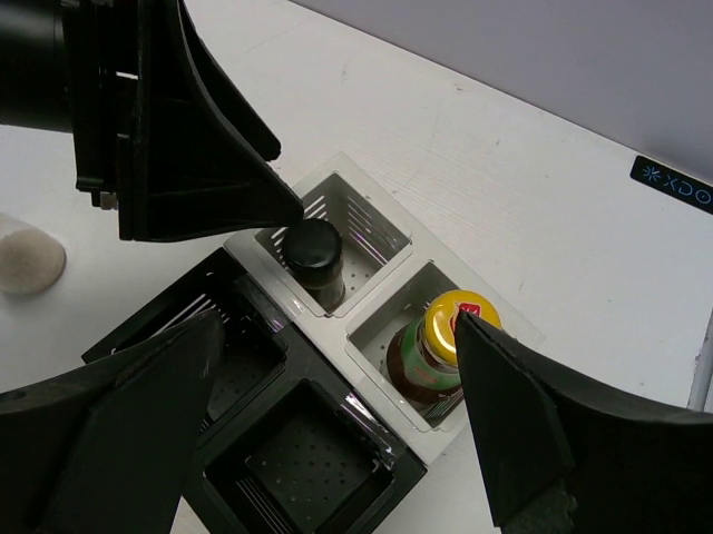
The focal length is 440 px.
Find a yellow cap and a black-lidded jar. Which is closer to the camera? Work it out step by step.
Yellow cap: at (441, 314), depth ~ 18.5 cm
Black-lidded jar: at (313, 255), depth ~ 28.2 cm
Comparison: 18.5 < 28.2
Answer: yellow cap
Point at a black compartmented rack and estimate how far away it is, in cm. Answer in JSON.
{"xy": [293, 456], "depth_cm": 34.2}
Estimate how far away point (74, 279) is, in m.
0.412
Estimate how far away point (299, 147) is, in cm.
46.8
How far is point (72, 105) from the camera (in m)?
0.159
